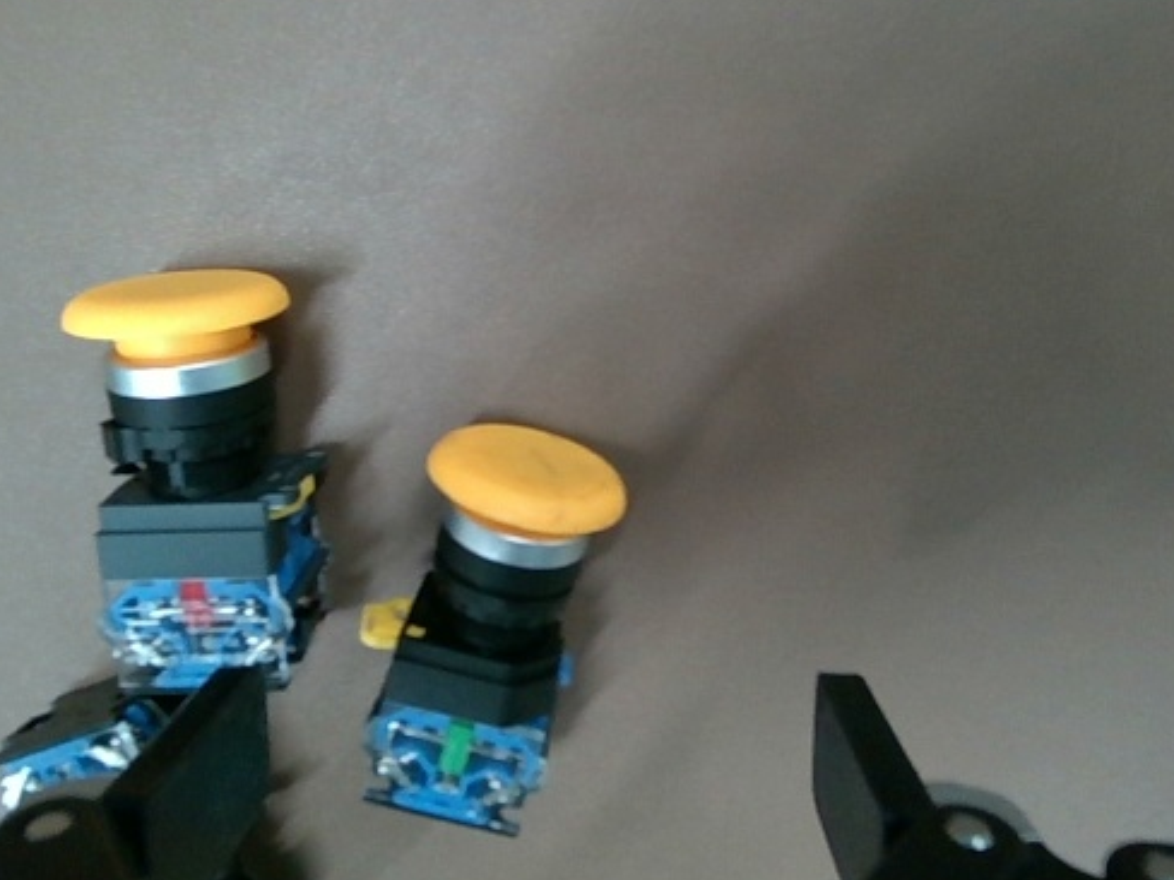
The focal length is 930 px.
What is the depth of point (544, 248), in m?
0.194
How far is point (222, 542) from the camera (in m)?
0.174
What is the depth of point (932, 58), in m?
0.186
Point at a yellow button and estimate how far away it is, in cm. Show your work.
Position in the image: (532, 482)
Opposite edges: (428, 460), (623, 502)
Apparent span = √((623 − 428)² + (502 − 460)²) = 199 px
Physical span ≈ 3.8 cm
Depth = focal length × physical span / apparent span = 930 × 3.8 / 199 = 17.8 cm
